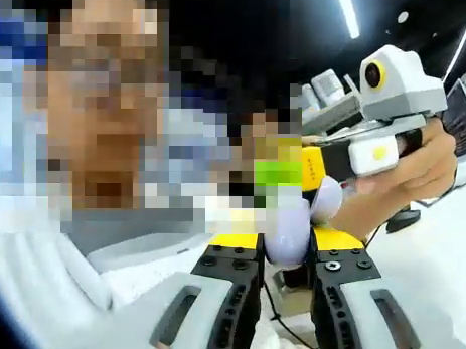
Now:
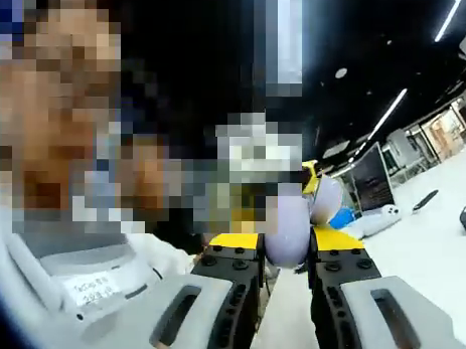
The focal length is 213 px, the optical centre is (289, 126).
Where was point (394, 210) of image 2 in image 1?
out of view
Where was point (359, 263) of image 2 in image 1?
on the gripper
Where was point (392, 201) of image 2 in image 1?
out of view
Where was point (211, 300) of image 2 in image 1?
on the gripper
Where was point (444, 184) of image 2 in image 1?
out of view
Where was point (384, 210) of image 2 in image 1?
out of view
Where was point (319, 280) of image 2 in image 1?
on the gripper
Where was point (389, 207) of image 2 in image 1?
out of view
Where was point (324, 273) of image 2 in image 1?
on the gripper
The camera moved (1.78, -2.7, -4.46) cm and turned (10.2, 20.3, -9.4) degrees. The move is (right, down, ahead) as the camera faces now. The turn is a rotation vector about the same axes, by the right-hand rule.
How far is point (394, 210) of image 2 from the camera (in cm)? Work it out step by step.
Match in image 1: out of view, so can't triangulate
Estimated depth ~ 55.0 cm
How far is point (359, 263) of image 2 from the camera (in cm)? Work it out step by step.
Match in image 1: it moves with the camera, so can't triangulate
Estimated depth ~ 6.6 cm
